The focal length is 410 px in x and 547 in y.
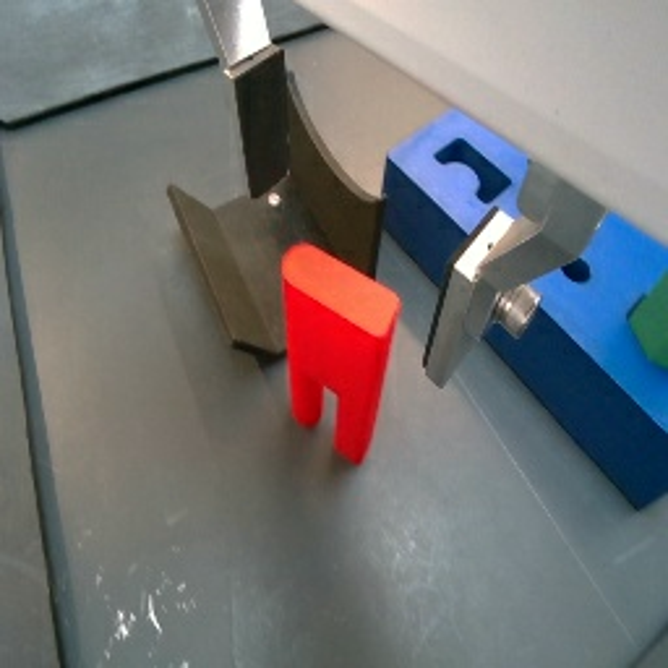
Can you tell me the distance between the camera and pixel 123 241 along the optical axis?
31.9 cm

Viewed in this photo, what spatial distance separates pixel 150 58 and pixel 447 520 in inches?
16.71

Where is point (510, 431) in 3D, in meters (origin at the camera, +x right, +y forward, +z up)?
(0.116, 0.256, -0.046)

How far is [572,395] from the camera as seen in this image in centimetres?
24.1

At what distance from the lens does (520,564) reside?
0.221 meters

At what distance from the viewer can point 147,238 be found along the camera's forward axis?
321 mm

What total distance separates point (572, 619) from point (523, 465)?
64mm

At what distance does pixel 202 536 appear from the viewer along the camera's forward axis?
0.736 feet

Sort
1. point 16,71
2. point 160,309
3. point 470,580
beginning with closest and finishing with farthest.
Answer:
point 470,580
point 160,309
point 16,71

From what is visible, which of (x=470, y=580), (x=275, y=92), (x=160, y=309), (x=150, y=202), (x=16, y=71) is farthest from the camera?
(x=16, y=71)

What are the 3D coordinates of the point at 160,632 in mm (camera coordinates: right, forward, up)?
(-84, 203, -113)

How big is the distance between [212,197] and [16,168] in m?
0.179

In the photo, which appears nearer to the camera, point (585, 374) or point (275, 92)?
point (275, 92)

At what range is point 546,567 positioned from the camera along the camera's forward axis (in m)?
0.221

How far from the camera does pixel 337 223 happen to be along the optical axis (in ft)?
0.955

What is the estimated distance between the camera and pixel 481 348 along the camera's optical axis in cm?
28.3

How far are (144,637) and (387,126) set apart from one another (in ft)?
1.182

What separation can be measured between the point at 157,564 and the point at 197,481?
38 mm

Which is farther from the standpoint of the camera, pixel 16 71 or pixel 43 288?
pixel 16 71

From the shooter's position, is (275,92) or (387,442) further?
(387,442)

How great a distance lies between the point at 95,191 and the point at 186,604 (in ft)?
0.880

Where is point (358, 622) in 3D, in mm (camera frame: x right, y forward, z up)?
(17, 207, -111)

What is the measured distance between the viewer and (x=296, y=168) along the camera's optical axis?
1.077ft
